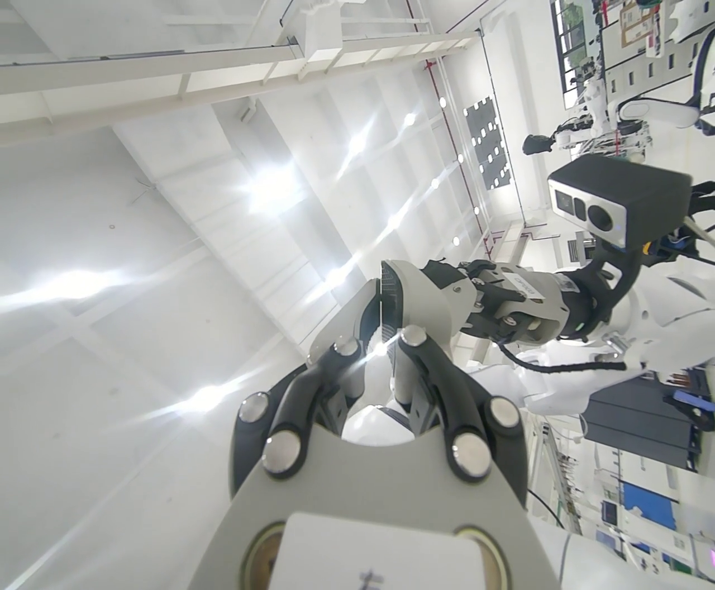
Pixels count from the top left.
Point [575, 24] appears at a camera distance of 186 inches.
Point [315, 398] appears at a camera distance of 3 inches.
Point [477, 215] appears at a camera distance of 308 inches.
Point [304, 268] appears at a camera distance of 202 inches.
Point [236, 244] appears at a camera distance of 170 inches.
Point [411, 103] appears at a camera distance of 254 inches.
